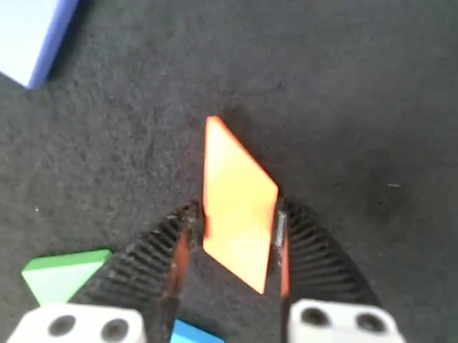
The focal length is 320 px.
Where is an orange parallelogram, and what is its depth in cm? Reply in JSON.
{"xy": [237, 215], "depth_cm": 12.1}
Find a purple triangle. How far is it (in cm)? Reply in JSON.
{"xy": [32, 36], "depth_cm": 9.3}
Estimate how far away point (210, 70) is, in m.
0.103
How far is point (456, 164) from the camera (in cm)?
11.4
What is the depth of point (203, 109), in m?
0.109
